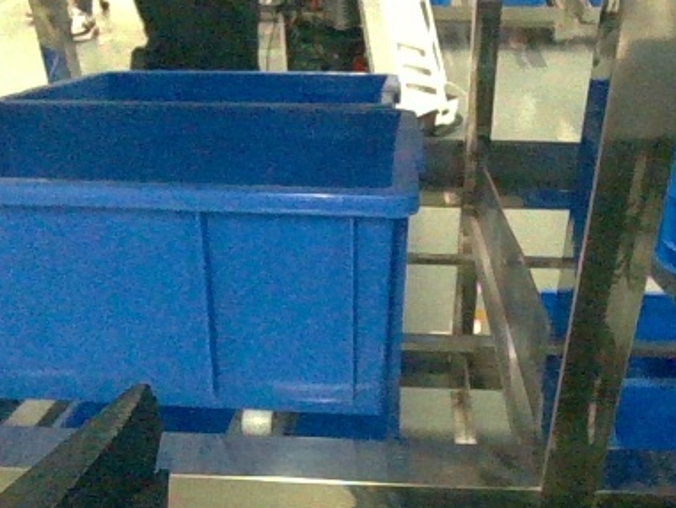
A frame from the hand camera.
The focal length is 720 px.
Let me know the depth of point (194,206). (Unit: cm) Use a full sentence.
From where the picture was taken, point (194,206) is about 45.8 cm away.
I'd like the distance from the camera to point (625,494). (Unit: cm) Use a full sentence.
The distance between the lens and point (625,494) is 45.9 cm.
I want to know how far point (41,281) is from point (625,237). (Unit: cm) Use a full sentence.
The Euclidean distance from point (41,281) to point (625,237) measures 37.9 cm.
